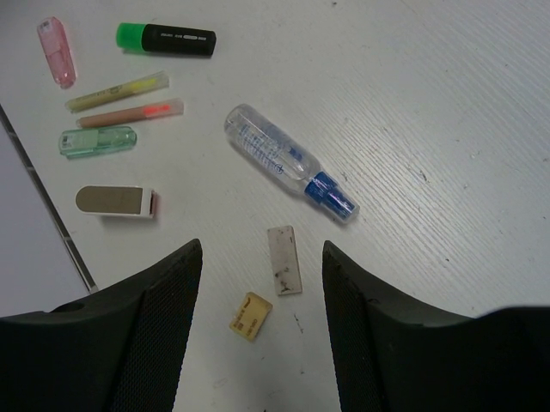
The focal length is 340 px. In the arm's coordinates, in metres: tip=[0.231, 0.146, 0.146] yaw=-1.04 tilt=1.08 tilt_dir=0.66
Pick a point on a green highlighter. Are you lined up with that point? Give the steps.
Green highlighter: pixel (81, 142)
Where the gripper would land, going straight down: (305, 259)
Gap right in the picture ≈ -0.225 m
Gap up in the picture ≈ 0.116 m
Picture right, in the arm's axes = (cos(yaw), sin(yaw)) = (cos(-1.04), sin(-1.04)) = (0.506, -0.862)
Picture up, in the arm's axes = (-sin(yaw), cos(yaw)) = (0.862, 0.506)
Move = gap right * picture right + gap up * picture up = -0.225 * (0.506, -0.862) + 0.116 * (0.862, 0.506) = (-0.014, 0.253) m
Goal = tip + move = (0.231, 0.146) + (-0.014, 0.253) = (0.217, 0.399) m
Length of the move = sqrt((-0.014)^2 + 0.253^2) = 0.253 m
Lined up (within 0.02 m)? 0.253 >= 0.02, so no
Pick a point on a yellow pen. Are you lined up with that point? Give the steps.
Yellow pen: pixel (159, 81)
Where the gripper would land, going straight down: (305, 259)
Gap right in the picture ≈ -0.144 m
Gap up in the picture ≈ 0.175 m
Picture right, in the arm's axes = (cos(yaw), sin(yaw)) = (cos(-1.04), sin(-1.04)) = (0.506, -0.862)
Picture up, in the arm's axes = (-sin(yaw), cos(yaw)) = (0.862, 0.506)
Move = gap right * picture right + gap up * picture up = -0.144 * (0.506, -0.862) + 0.175 * (0.862, 0.506) = (0.078, 0.213) m
Goal = tip + move = (0.231, 0.146) + (0.078, 0.213) = (0.309, 0.359) m
Length of the move = sqrt(0.078^2 + 0.213^2) = 0.227 m
Lined up (within 0.02 m)? 0.227 >= 0.02, so no
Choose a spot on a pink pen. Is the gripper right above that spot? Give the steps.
Pink pen: pixel (52, 36)
Where the gripper would land, going straight down: (305, 259)
Gap right in the picture ≈ -0.278 m
Gap up in the picture ≈ 0.243 m
Picture right, in the arm's axes = (cos(yaw), sin(yaw)) = (cos(-1.04), sin(-1.04)) = (0.506, -0.862)
Picture up, in the arm's axes = (-sin(yaw), cos(yaw)) = (0.862, 0.506)
Move = gap right * picture right + gap up * picture up = -0.278 * (0.506, -0.862) + 0.243 * (0.862, 0.506) = (0.069, 0.363) m
Goal = tip + move = (0.231, 0.146) + (0.069, 0.363) = (0.300, 0.509) m
Length of the move = sqrt(0.069^2 + 0.363^2) = 0.369 m
Lined up (within 0.02 m)? 0.369 >= 0.02, so no
